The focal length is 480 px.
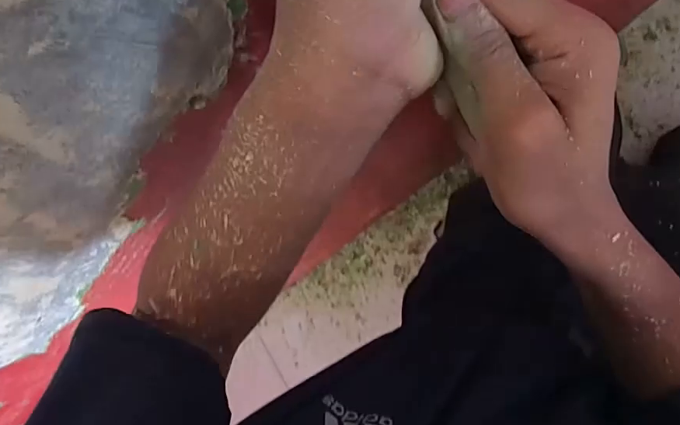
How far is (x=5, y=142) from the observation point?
19.5 cm

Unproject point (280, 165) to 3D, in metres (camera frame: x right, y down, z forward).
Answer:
(-0.023, -0.019, 0.189)

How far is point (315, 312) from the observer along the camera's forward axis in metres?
1.076

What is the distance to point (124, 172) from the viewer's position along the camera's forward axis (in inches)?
11.58

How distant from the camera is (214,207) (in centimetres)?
21.8

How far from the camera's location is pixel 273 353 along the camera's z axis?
116.9cm

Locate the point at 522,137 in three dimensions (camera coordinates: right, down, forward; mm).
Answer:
(60, -25, 147)

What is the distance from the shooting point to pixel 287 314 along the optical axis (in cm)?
112.1

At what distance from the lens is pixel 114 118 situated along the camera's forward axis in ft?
0.789

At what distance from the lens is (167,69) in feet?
0.777

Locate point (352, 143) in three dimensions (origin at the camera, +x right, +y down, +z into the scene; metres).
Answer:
(0.005, -0.027, 0.188)

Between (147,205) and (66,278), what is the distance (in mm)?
122

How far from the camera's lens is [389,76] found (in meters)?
0.157
